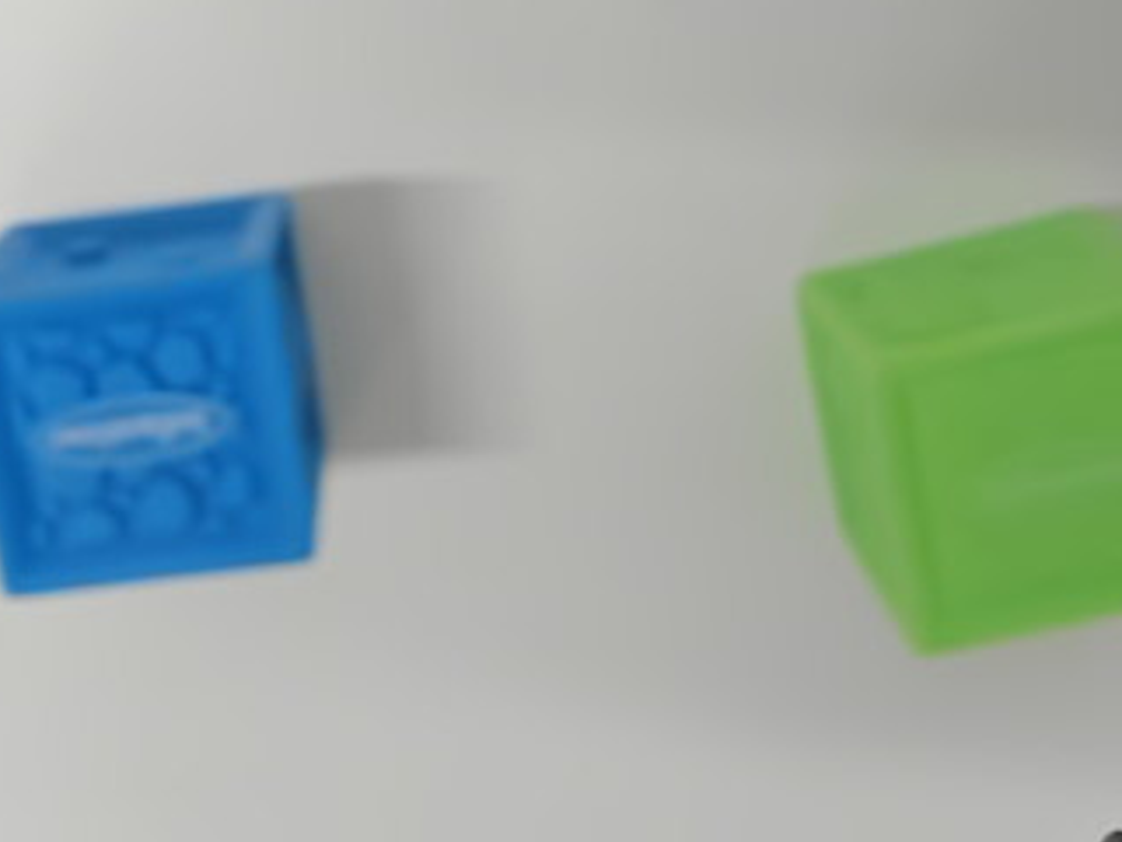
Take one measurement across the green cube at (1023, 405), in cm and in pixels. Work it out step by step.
True size ≈ 7.2 cm
Opposite edges: (985, 235), (1072, 620)
Size in pixels = sqrt((1072 - 985)^2 + (620 - 235)^2) = 395 px
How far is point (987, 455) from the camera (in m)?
0.289
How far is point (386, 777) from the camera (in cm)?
36.9
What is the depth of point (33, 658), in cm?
36.0
